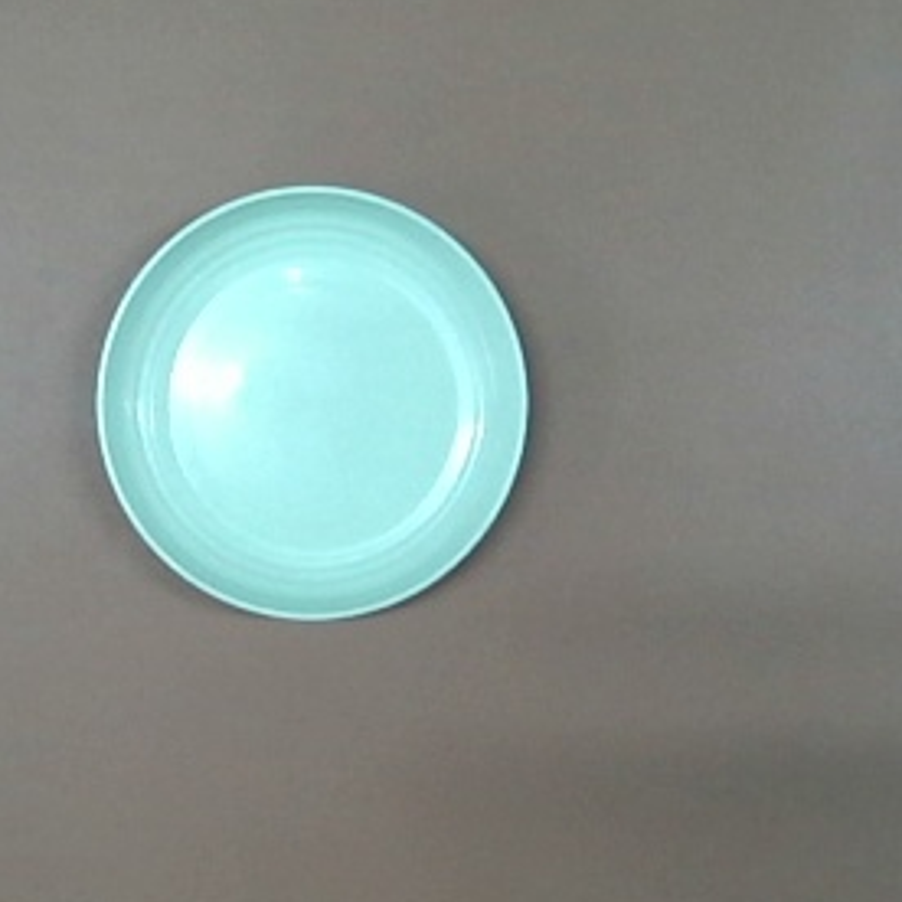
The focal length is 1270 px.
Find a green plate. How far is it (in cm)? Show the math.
Position in the image: (312, 374)
Endpoints: (313, 187), (313, 619)
Span in pixels = 619 - 187 = 432 px
True span ≈ 20.0 cm
Distance from the camera = focal length · true span / span in pixels = 1270 · 20.0 / 432 = 58.8 cm
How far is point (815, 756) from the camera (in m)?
0.63
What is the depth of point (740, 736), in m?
0.62
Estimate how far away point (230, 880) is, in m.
0.63
